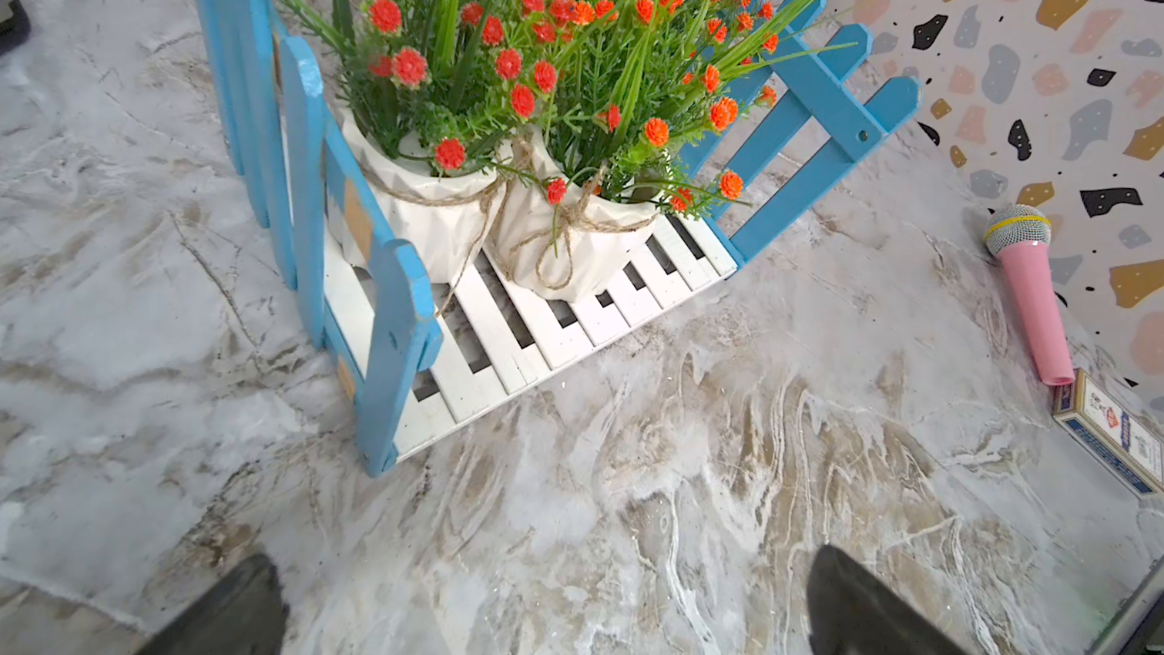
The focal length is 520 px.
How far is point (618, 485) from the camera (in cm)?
29.2
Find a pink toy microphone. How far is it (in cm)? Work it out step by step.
Position in the image: (1018, 236)
Edge pixels: (1012, 205), (1041, 381)
Size in pixels = √((1041 - 1012)² + (381 - 205)²) = 178 px
Real size ≈ 16.8 cm
Distance = focal length · real size / size in pixels = 520 · 16.8 / 178 = 49.1 cm
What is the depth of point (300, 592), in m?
0.222
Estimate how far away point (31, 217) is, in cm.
25.8
